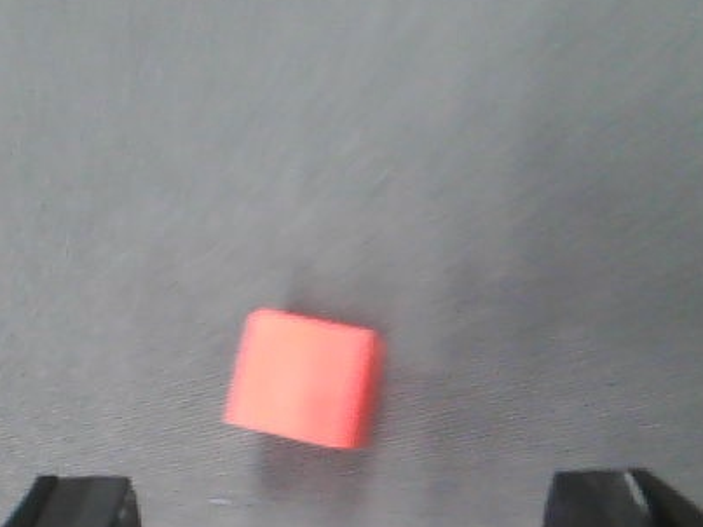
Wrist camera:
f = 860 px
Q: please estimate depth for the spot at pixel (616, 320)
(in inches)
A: I'd estimate 10.5 inches.
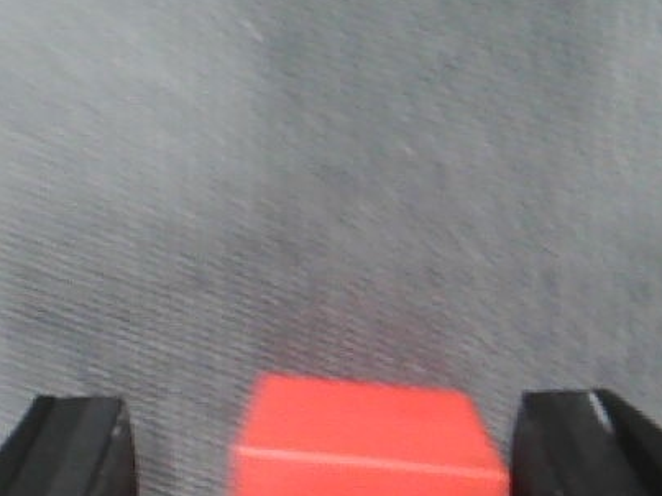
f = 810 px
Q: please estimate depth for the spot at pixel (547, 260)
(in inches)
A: I'd estimate 4.9 inches.
